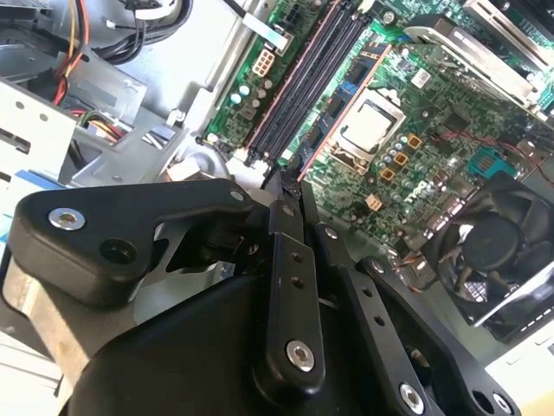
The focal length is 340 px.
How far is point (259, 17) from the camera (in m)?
0.27
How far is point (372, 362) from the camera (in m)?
0.07
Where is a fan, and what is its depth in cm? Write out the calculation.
Pixel: (498, 251)
Endpoints: (448, 289), (542, 200)
Apparent span = √((542 - 448)² + (289 - 200)²) = 129 px
Physical span ≈ 9.0 cm
Distance = focal length × physical span / apparent span = 340 × 9.0 / 129 = 23.7 cm
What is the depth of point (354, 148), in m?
0.31
